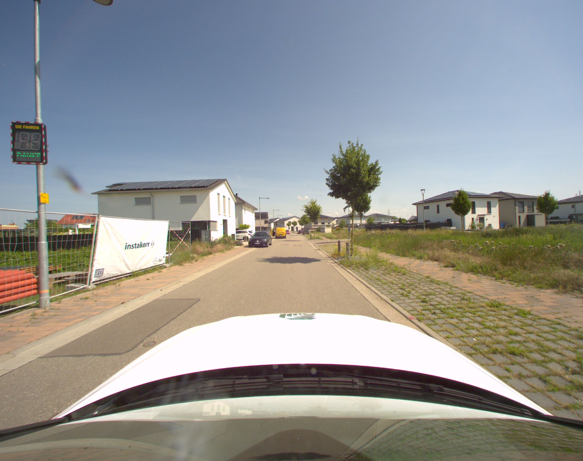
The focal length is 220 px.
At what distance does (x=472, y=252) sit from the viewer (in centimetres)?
927

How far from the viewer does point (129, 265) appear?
7223 millimetres

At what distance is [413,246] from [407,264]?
2830 mm

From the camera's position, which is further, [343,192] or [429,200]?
[429,200]

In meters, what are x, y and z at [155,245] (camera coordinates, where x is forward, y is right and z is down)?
(8.56, -5.21, 0.56)

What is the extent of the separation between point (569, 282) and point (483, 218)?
47154 millimetres

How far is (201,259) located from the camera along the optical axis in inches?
462

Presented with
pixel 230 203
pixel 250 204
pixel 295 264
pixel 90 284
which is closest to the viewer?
pixel 90 284

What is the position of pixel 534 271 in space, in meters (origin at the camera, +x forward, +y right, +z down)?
(5.40, 6.01, 0.99)

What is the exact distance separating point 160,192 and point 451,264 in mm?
23618

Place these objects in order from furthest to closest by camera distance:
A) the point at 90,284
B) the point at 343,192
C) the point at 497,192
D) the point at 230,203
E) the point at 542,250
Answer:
the point at 497,192 → the point at 230,203 → the point at 343,192 → the point at 542,250 → the point at 90,284

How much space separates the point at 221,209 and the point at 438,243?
21.0m

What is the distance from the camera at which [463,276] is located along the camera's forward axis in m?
6.12

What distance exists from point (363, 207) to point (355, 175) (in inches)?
558

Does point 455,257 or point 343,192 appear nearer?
point 455,257

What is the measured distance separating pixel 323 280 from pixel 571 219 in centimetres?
8594

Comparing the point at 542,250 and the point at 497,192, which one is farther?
the point at 497,192

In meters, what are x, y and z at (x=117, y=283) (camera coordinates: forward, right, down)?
(6.67, -5.17, 1.54)

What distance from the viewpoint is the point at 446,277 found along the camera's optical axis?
607 centimetres

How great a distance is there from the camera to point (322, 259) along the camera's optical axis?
11.4 metres

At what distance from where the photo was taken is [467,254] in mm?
8218

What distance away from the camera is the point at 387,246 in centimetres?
1353

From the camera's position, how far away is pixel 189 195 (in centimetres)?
2169
